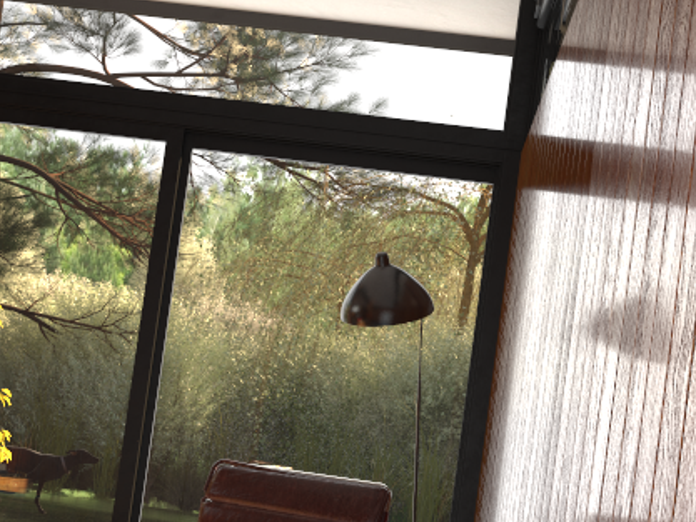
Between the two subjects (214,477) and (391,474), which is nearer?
(214,477)

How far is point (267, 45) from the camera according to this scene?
4.83 m

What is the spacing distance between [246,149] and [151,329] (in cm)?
66

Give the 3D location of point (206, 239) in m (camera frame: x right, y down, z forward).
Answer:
(-0.46, -0.07, 4.80)

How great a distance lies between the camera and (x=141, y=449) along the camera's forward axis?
4708 millimetres

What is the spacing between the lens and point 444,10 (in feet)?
15.8

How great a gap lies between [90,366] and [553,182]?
2.03 m

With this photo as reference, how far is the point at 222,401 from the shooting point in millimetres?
4724

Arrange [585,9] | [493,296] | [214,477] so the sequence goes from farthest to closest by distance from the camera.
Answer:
[493,296], [214,477], [585,9]

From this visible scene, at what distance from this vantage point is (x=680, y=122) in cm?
155

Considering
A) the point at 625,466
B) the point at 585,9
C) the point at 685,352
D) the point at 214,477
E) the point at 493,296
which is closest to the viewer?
the point at 685,352

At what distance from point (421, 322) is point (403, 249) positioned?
1.76ft

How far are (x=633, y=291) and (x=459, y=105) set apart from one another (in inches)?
122

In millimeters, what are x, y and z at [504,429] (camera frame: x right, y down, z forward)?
(389, 420, 3685)

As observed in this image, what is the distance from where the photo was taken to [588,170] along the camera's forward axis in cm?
246

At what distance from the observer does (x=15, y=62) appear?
15.9 ft

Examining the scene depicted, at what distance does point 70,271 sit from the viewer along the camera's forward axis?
476 cm

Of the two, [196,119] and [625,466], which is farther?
[196,119]

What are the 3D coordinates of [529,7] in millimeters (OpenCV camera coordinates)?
(574, -801, 4795)

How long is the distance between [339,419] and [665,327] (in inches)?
129

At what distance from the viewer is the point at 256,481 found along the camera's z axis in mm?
4160

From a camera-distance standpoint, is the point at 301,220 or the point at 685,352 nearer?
the point at 685,352

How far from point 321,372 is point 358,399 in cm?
15
